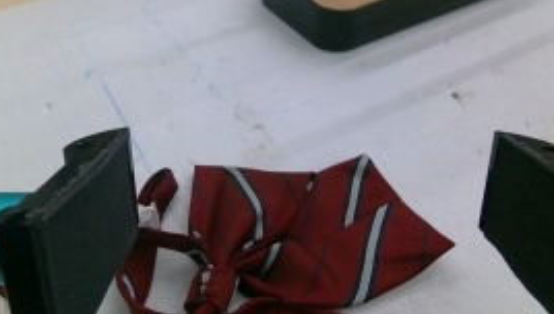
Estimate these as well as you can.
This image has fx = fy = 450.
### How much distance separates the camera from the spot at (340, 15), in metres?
Roughly 0.266 m from the viewpoint.

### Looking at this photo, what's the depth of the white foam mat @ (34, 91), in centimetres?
Close to 25.9 cm.

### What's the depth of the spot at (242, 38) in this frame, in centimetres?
Somewhere near 29.8 cm.

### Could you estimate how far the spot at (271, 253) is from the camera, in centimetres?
The camera is 17.3 cm from the spot at (271, 253).

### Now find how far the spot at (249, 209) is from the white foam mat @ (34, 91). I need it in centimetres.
Close to 16.3 cm.

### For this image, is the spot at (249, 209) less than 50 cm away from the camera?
Yes.

